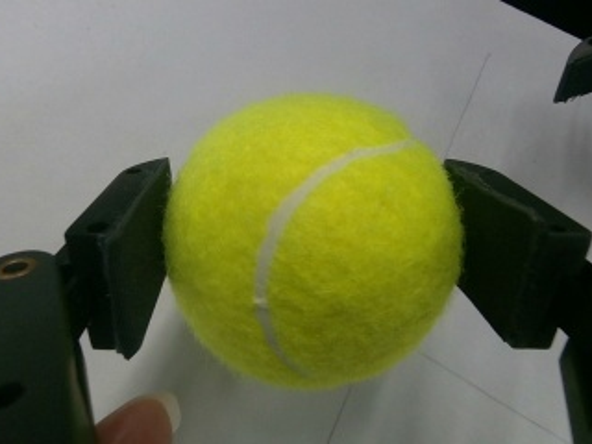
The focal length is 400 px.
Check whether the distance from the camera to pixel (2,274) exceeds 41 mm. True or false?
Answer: true
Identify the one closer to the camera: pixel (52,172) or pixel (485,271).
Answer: pixel (485,271)
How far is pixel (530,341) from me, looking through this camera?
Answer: about 86 mm
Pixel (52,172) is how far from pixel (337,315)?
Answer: about 122 mm
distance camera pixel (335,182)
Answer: about 77 mm
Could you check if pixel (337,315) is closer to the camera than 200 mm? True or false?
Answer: true
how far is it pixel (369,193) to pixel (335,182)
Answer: about 7 mm
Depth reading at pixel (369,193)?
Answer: about 78 mm
